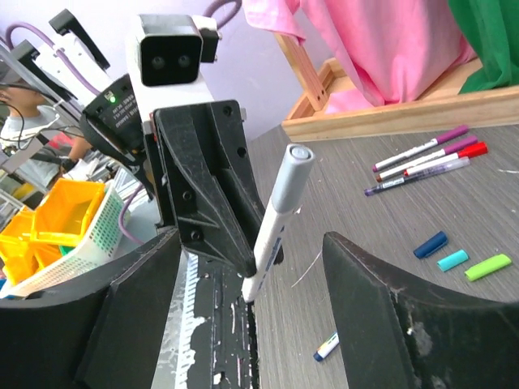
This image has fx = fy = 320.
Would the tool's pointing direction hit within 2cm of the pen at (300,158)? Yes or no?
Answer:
No
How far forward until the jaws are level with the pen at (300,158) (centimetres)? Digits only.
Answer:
0.9
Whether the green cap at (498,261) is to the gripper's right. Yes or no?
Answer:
Yes
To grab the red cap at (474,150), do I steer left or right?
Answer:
right
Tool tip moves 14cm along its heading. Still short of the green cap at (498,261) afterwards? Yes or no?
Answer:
No
